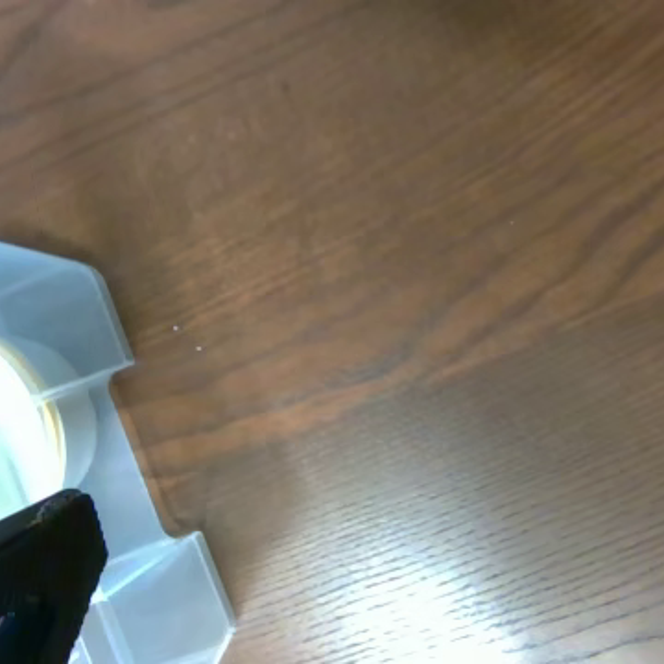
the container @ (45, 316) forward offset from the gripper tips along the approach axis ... 221 millimetres.
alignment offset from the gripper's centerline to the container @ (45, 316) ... Left by 181 millimetres / down by 55 millimetres.
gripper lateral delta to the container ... Left by 181 millimetres.
